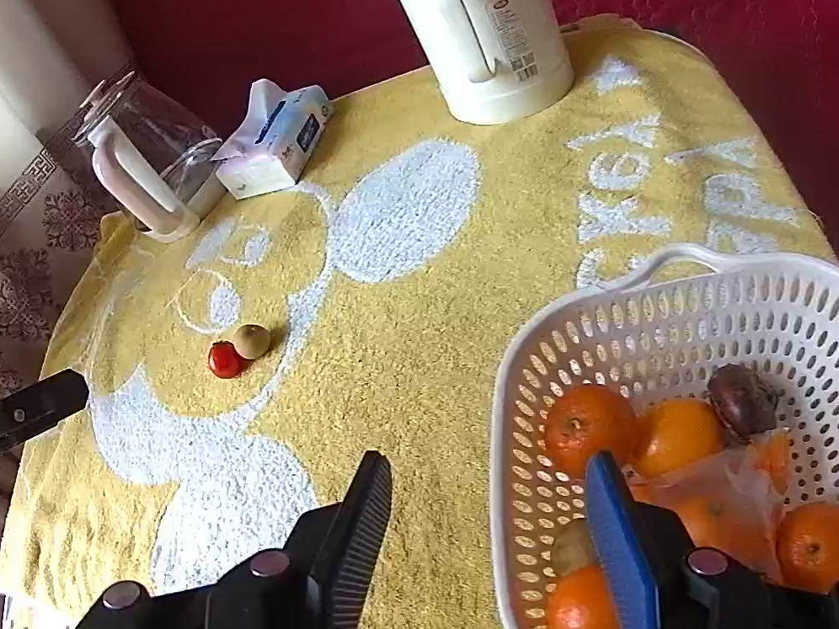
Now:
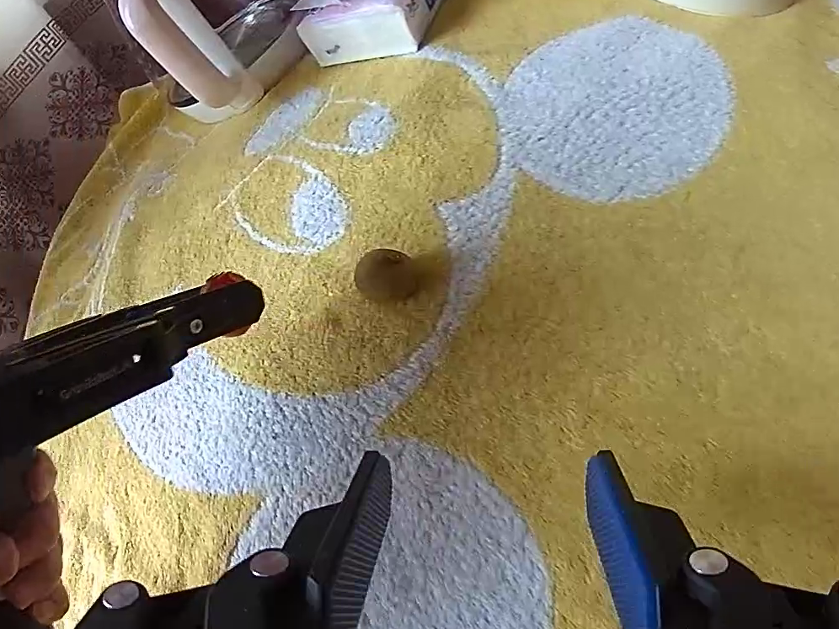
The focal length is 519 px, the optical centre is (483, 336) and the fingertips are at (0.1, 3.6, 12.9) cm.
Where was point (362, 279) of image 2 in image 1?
[241, 346]
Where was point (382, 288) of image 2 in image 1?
[251, 350]
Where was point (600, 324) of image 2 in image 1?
[360, 358]
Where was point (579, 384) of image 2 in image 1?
[344, 394]
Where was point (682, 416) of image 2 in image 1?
[398, 407]
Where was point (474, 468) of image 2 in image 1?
[287, 448]
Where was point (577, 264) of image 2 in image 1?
[354, 324]
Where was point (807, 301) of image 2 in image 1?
[493, 327]
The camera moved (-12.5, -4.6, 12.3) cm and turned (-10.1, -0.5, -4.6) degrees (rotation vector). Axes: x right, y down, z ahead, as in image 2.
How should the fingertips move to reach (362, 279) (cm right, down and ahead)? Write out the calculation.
Same point in image 1: (241, 346)
Lens distortion: too large to triangulate
Depth by eye: about 23.3 cm
Right of the camera: about -5.6 cm
Down from the camera: about -2.6 cm
From the fingertips = (right, down, depth) - fingertips = (-5.6, -2.6, 23.3) - (0.1, 3.6, 12.9) = (-5.7, -6.2, 10.4) cm
Is that point where the fingertips would close? no
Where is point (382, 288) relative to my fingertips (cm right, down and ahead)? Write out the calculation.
Same point in image 1: (251, 350)
Lens distortion: too large to triangulate
Depth by eye: about 23.1 cm
Right of the camera = (x - centre x) * depth / focal length = (382 - 483) * 23.1 / 519 = -4.5 cm
Down from the camera = (y - centre y) * depth / focal length = (288 - 336) * 23.1 / 519 = -2.1 cm
From the fingertips = (right, down, depth) - fingertips = (-4.5, -2.1, 23.1) - (0.1, 3.6, 12.9) = (-4.6, -5.7, 10.2) cm
Is that point where the fingertips would close? no
